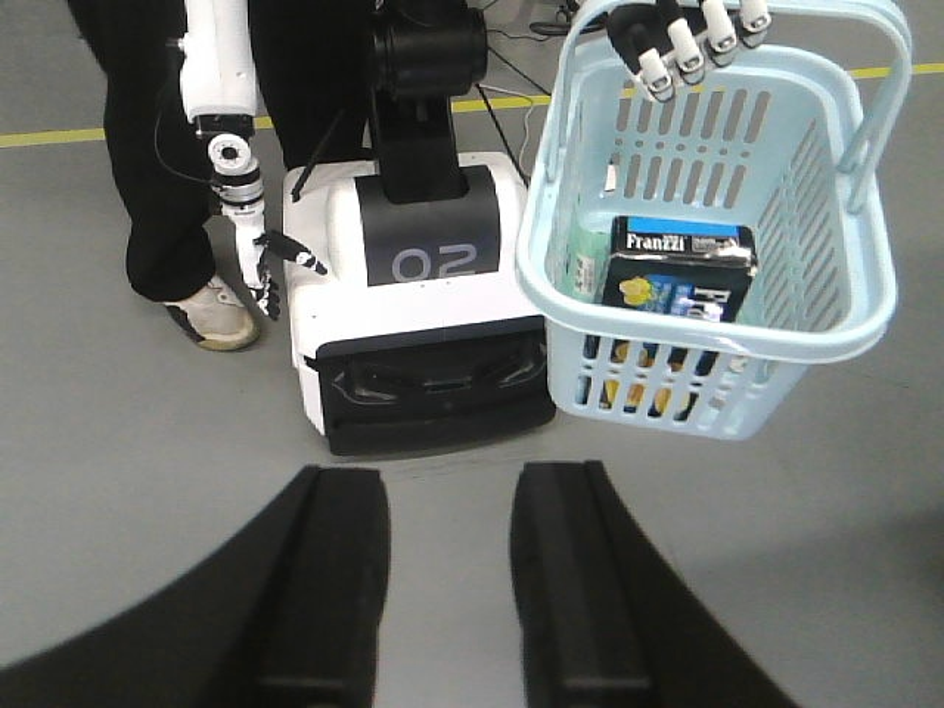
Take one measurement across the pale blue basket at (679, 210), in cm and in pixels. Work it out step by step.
True size ≈ 20.8 cm
Endpoints: (529, 201), (883, 224)
Size in pixels = √((883 − 529)² + (224 − 201)²) = 355 px
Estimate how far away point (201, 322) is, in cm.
137.3
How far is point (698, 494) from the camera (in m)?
1.24
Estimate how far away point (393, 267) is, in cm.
110.3
